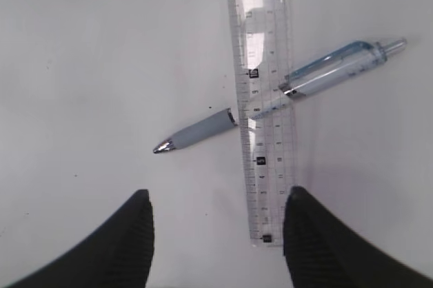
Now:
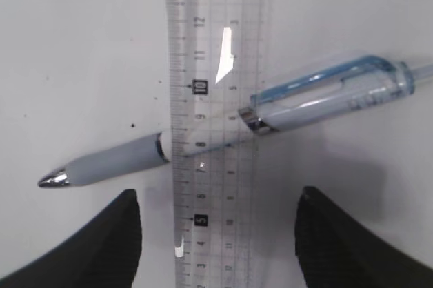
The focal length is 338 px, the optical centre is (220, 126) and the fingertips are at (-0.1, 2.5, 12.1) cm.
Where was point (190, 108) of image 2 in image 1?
[248, 87]
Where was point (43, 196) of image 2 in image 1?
[157, 159]
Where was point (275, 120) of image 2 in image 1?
[302, 89]
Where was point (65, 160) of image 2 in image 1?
[169, 133]
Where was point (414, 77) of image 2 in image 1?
[385, 50]
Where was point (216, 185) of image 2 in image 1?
[269, 136]
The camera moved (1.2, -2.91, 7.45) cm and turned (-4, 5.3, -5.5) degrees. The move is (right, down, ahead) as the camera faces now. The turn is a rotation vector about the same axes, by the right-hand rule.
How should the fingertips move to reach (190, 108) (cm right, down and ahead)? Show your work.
Match in image 1: (248, 87)
Lens distortion: small
Without the rotation = (248, 87) rotated by (4, -5.3, 5.5) degrees = (222, 64)
Disparity in y = 64 − 108 = -44 px
Pixels from centre = 64 − 126 = -62 px
Depth = (focal length × move down − pixels from centre × move ahead) ÷ disparity = (338 × (-2.91) − (-62) × 7.45) ÷ (-44) = (-983.58 − (-461.9)) ÷ (-44) = -521.68 ÷ (-44) = 11.9 cm
Right of the camera = (x − centre x) × depth ÷ focal length = (190 − 220) × 11.9 ÷ 338 = -1.1 cm
Down from the camera = (y − centre y) × depth ÷ focal length = (108 − 126) × 11.9 ÷ 338 = -0.6 cm
From the fingertips = (right, down, depth) − fingertips = (-1.1, -0.6, 11.9) − (-0.1, 2.5, 12.1) = (-1.0, -3.1, -0.2) cm
Would the fingertips close on that exact spot? no
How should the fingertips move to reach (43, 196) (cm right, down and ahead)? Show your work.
Match in image 1: (157, 159)
Lens distortion: small
Without the rotation = (157, 159) rotated by (4, -5.3, 5.5) degrees = (123, 128)
Disparity in x = 123 − 43 = 80 px
Pixels from centre = 123 − 220 = -97 px
Depth = (focal length × move right − pixels from centre × move ahead) ÷ disparity = (338 × 1.2 − (-97) × 7.45) ÷ 80 = (405.6 − (-722.65)) ÷ 80 = 1128.25 ÷ 80 = 14.1 cm
Right of the camera = (x − centre x) × depth ÷ focal length = (43 − 220) × 14.1 ÷ 338 = -7.4 cm
Down from the camera = (y − centre y) × depth ÷ focal length = (196 − 126) × 14.1 ÷ 338 = 2.9 cm
From the fingertips = (right, down, depth) − fingertips = (-7.4, 2.9, 14.1) − (-0.1, 2.5, 12.1) = (-7.3, 0.4, 2.0) cm
Would the fingertips close on that exact spot? no
